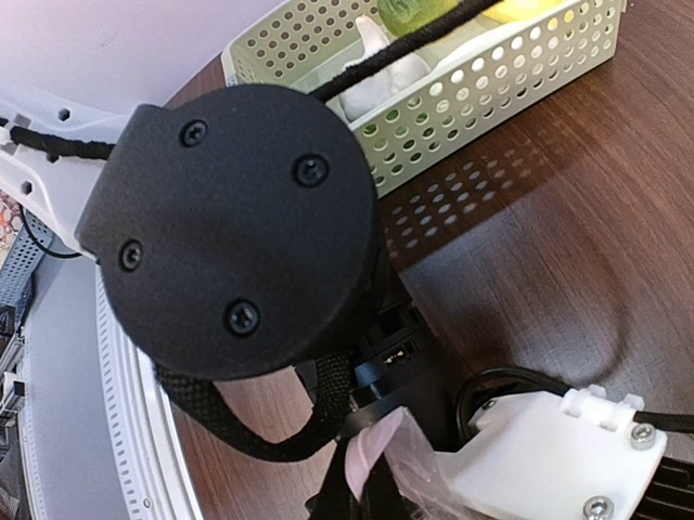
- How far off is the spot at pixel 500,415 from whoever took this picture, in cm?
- 11.2 centimeters.
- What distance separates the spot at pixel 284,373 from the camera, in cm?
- It's about 25.4 centimeters away.
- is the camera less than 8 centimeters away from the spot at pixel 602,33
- no
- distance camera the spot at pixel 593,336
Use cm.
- 17.3 centimeters.
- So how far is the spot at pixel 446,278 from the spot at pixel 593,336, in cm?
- Best guess: 9.8 centimeters.
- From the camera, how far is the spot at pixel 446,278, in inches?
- Estimated at 8.9 inches.
